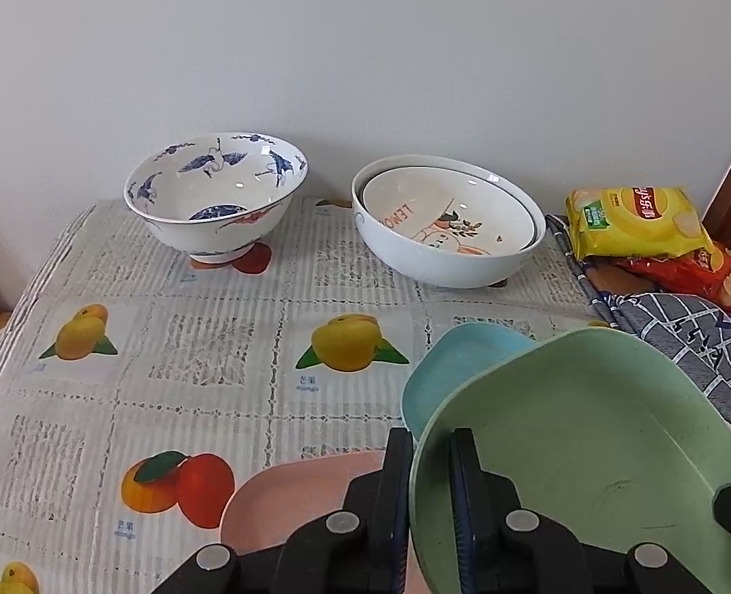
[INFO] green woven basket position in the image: not in view
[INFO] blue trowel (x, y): not in frame
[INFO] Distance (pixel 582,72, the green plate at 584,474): 49.2 centimetres
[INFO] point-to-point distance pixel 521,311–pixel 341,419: 20.5 centimetres
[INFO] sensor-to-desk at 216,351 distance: 32.3 centimetres
